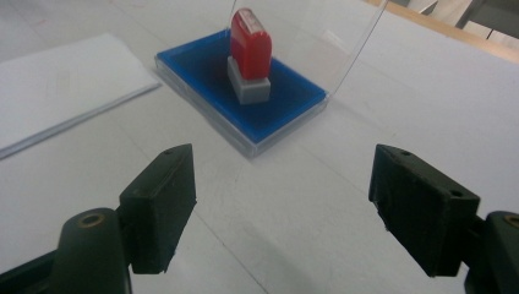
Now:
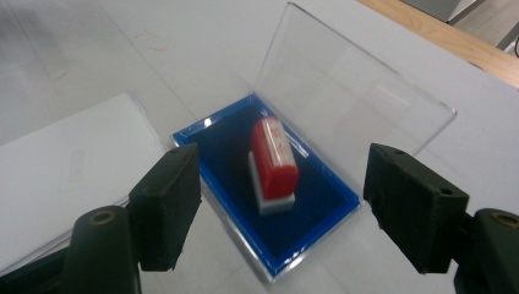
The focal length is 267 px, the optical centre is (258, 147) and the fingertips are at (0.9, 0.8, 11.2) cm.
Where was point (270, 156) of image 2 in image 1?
[247, 29]
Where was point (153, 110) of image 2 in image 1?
[135, 46]
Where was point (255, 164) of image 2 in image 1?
[233, 62]
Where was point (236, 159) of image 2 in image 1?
[217, 72]
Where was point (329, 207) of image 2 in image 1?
[301, 99]
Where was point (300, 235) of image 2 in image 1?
[277, 117]
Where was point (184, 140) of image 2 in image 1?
[167, 59]
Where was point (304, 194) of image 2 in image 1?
[278, 91]
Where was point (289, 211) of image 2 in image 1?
[266, 101]
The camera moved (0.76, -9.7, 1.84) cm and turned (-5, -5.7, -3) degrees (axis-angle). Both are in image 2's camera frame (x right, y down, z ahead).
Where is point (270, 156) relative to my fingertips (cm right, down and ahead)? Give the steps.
In image 1: (247, 29)
Lens distortion: small
Without the rotation = (247, 29) rotated by (5, 5.7, 3) degrees = (281, 0)
Shift in y = 0 - 156 = -156 px
Pixels from centre = 0 - 147 = -147 px
Depth = (focal length * move down - pixels from centre * move ahead) / shift = (267 * (-9.7) - (-147) * 1.84) / (-156) = (-2589.9 - (-270.48)) / (-156) = -2319.42 / (-156) = 14.9 cm
Right of the camera = (x - centre x) * depth / focal length = (270 - 258) * 14.9 / 267 = 0.7 cm
Down from the camera = (y - centre y) * depth / focal length = (156 - 147) * 14.9 / 267 = 0.5 cm
Offset = (right, down, depth) - fingertips = (0.7, 0.5, 14.9) - (0.9, 0.8, 11.2) = (-0.2, -0.3, 3.7) cm
Would the fingertips close on that exact spot? no
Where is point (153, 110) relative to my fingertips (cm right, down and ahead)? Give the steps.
In image 1: (135, 46)
Lens distortion: small
Without the rotation = (135, 46) rotated by (5, 5.7, 3) degrees = (168, 17)
Shift in y = 17 - 110 = -93 px
Pixels from centre = 17 - 147 = -130 px
Depth = (focal length * move down - pixels from centre * move ahead) / shift = (267 * (-9.7) - (-130) * 1.84) / (-93) = (-2589.9 - (-239.2)) / (-93) = -2350.7 / (-93) = 25.3 cm
Right of the camera = (x - centre x) * depth / focal length = (153 - 258) * 25.3 / 267 = -9.9 cm
Down from the camera = (y - centre y) * depth / focal length = (110 - 147) * 25.3 / 267 = -3.5 cm
Offset = (right, down, depth) - fingertips = (-9.9, -3.5, 25.3) - (0.9, 0.8, 11.2) = (-10.8, -4.3, 14.1) cm
Would the fingertips close on that exact spot? no
